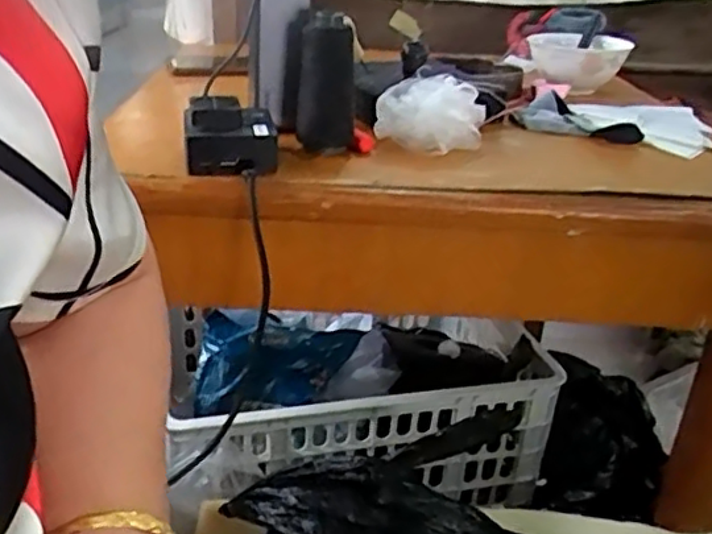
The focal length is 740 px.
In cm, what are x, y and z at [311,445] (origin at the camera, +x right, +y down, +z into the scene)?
(-5.1, 20.3, 84.4)

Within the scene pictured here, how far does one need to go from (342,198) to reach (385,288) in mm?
91

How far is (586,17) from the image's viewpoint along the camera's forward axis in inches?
38.22

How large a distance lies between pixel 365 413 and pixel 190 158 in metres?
0.392

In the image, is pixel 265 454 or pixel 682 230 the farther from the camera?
pixel 265 454

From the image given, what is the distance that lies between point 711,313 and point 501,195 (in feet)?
0.685

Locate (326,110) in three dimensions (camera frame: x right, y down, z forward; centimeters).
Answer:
(-2.5, -12.9, 61.1)

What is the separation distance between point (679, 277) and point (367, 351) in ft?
1.552

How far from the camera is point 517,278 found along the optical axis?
0.601 m

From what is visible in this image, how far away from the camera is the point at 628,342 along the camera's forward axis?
58.59 inches

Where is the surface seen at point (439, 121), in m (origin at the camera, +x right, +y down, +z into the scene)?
(0.071, -0.124, 0.642)

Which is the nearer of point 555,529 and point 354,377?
point 555,529

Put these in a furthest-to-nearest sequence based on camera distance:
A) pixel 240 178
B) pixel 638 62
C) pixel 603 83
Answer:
pixel 638 62, pixel 603 83, pixel 240 178

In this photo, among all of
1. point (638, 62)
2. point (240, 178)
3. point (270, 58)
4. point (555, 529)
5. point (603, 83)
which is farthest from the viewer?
point (638, 62)

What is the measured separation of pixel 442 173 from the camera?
1.950 feet

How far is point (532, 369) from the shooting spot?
0.947m

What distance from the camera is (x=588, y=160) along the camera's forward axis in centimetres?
69.6

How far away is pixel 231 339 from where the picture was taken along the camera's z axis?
33.50 inches

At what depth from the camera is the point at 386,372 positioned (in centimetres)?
92.1

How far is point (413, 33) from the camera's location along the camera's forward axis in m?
1.156

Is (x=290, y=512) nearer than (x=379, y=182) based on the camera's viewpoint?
No

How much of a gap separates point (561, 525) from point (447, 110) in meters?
0.455

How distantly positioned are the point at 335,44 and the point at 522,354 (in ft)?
1.710
